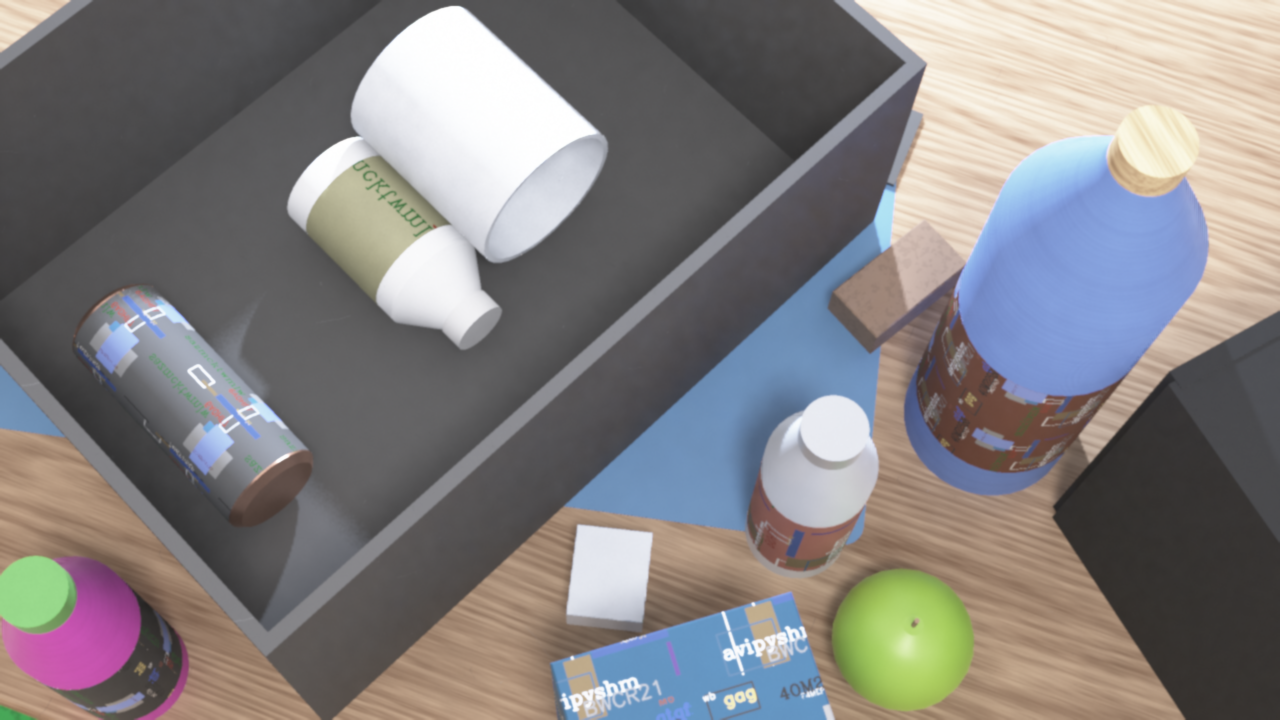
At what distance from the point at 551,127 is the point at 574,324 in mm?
123

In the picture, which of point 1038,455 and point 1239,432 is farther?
point 1038,455

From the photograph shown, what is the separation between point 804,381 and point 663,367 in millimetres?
113

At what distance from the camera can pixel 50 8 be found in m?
1.02

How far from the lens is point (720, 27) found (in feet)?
3.09

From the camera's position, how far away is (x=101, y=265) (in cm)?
95.6

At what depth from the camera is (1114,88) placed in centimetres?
101.3

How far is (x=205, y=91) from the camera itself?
950 mm

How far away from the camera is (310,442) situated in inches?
36.34

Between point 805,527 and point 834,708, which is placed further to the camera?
point 834,708

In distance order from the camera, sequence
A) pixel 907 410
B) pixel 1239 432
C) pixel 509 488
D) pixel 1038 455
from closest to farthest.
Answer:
pixel 1239 432 < pixel 509 488 < pixel 1038 455 < pixel 907 410

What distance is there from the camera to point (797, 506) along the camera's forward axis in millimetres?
798

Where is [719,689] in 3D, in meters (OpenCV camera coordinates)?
(0.032, 0.133, 0.713)

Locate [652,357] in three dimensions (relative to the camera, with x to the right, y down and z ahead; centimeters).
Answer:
(0.6, -0.1, 83.3)

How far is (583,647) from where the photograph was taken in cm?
89.1

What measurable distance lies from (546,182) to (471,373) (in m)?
0.11

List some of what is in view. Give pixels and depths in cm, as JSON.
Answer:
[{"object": "box", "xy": [896, 286], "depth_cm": 93.8}]

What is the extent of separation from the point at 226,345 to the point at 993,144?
0.44 meters
